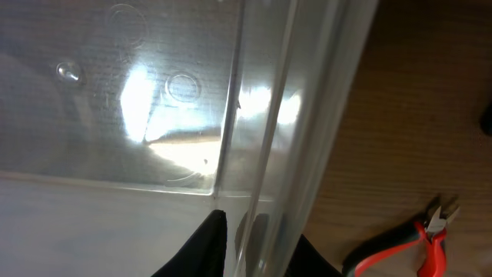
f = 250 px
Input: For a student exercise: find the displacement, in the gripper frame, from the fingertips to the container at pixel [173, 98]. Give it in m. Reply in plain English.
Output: For the jaws to reach the container, they need to travel 0.040 metres left, 0.032 metres up and 0.066 metres forward.
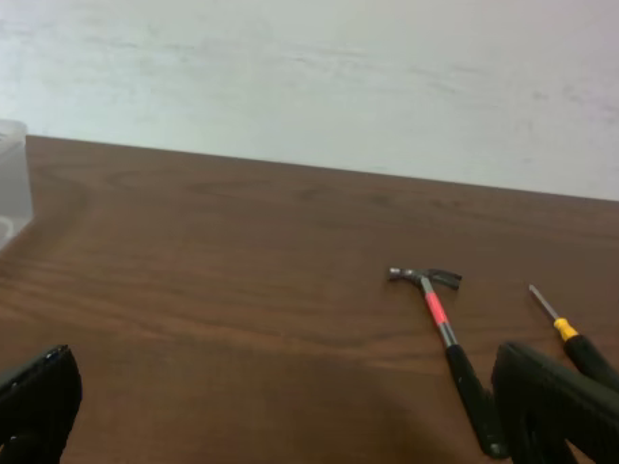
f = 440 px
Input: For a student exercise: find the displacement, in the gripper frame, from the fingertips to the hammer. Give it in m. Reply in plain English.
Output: For the jaws to reach the hammer, they need to travel 0.132 metres right, 0.159 metres down and 0.145 metres forward.
